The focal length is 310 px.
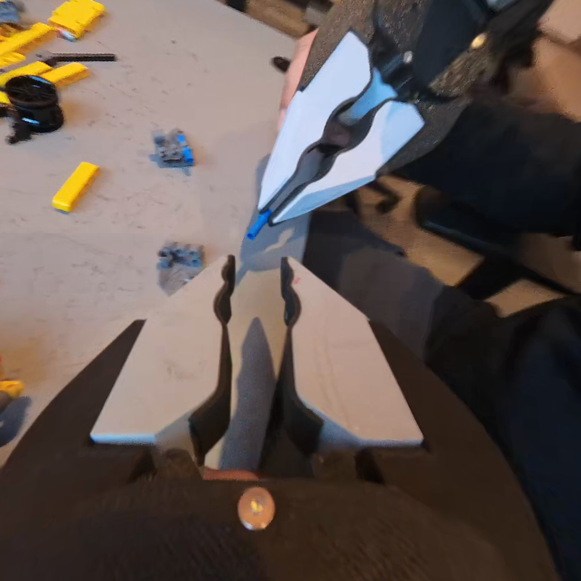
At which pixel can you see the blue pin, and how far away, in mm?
[258, 224], 170 mm

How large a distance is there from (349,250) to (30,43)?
33.5 centimetres

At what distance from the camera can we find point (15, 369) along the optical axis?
0.131 meters

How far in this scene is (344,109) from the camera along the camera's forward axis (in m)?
0.179

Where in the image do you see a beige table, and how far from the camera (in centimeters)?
[136,222], 19.0 centimeters

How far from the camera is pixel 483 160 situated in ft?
1.074

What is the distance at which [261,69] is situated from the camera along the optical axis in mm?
333

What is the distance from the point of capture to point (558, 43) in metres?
4.437

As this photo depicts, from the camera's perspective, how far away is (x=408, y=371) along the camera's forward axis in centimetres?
8.2

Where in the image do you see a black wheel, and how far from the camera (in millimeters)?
[34, 104], 177 millimeters

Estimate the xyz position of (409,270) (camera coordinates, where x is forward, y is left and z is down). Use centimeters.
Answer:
(38.3, -13.6, -2.3)

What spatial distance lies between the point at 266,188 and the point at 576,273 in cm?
44.3

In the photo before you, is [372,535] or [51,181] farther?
[51,181]

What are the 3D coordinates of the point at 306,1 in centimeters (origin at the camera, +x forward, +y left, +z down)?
(42.5, -1.9, -38.9)

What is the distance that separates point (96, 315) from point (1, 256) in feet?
0.194

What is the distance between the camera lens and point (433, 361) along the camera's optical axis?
12.08 inches

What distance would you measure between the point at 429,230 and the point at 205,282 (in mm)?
342

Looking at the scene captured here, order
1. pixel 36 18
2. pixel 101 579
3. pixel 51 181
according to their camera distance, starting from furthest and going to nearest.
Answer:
pixel 36 18 > pixel 51 181 > pixel 101 579

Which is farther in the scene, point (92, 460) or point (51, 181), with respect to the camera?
point (51, 181)

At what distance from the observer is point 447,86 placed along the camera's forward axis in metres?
0.182
